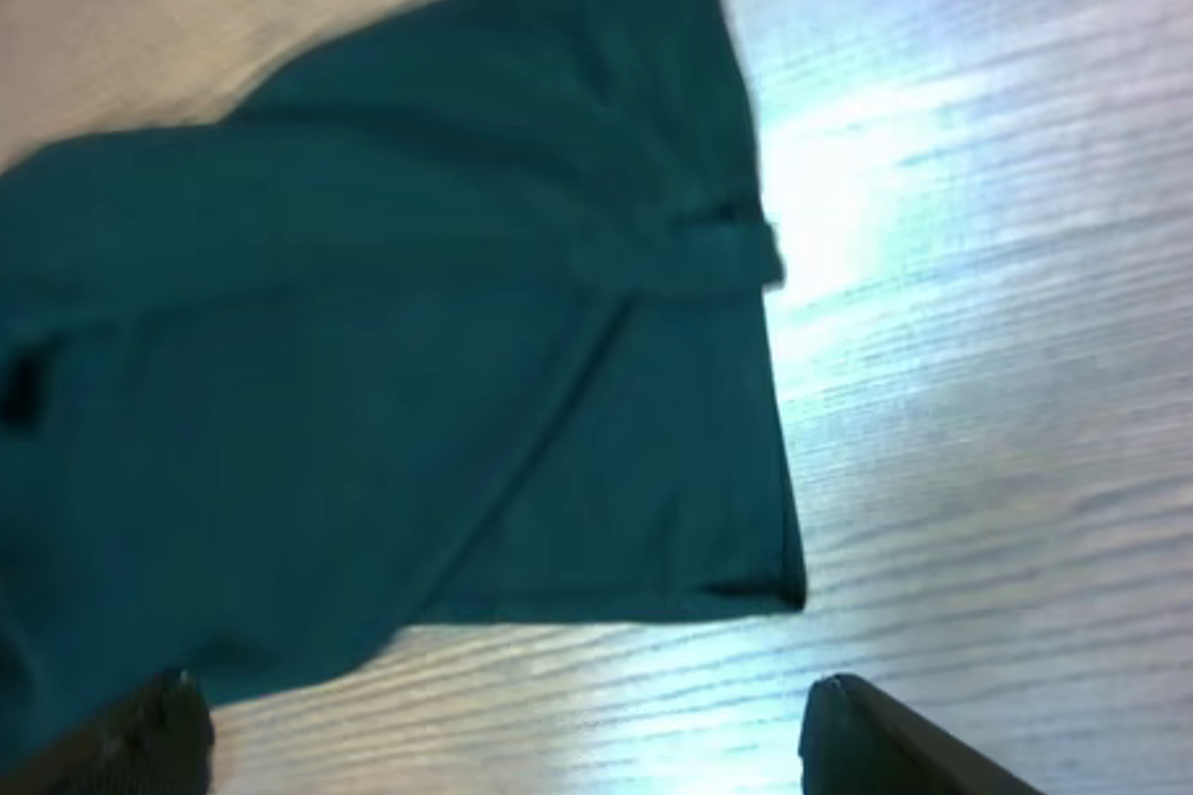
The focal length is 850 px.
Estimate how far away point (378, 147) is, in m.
0.380
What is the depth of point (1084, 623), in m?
0.304
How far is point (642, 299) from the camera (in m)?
0.355
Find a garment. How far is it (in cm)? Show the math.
Position in the image: (296, 383)
Edges: (231, 113), (341, 672)
Span in the image = √((341 − 231)² + (672 − 113)²) = 570 px
Actual span ≈ 28.0 cm
Depth = focal length × actual span / span in the image = 850 × 28.0 / 570 = 41.8 cm
